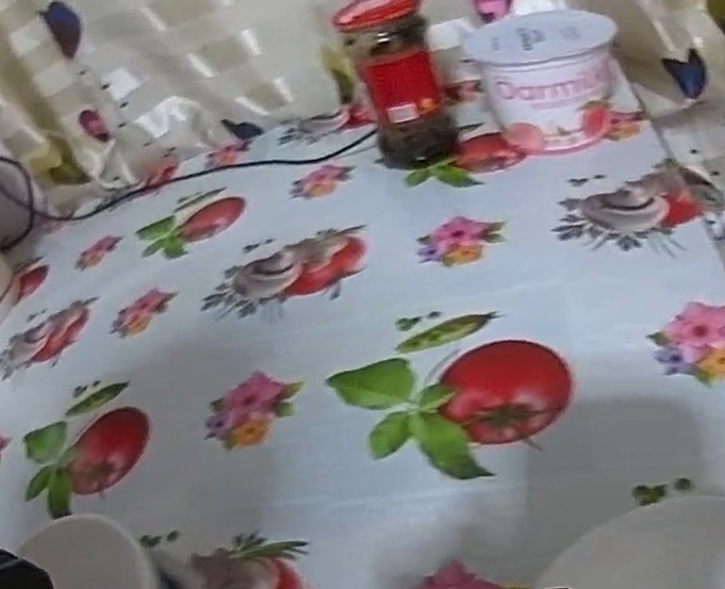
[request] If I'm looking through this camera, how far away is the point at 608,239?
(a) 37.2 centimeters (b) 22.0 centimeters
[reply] (a) 37.2 centimeters
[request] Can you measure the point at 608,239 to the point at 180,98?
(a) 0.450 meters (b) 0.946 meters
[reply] (a) 0.450 meters
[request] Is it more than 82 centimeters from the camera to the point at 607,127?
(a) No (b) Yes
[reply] (a) No
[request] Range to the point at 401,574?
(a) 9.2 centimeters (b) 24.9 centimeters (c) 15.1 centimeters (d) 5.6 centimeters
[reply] (b) 24.9 centimeters
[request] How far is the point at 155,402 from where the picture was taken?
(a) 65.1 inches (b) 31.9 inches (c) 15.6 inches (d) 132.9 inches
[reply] (c) 15.6 inches
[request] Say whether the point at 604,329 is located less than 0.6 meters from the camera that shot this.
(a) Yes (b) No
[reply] (a) Yes
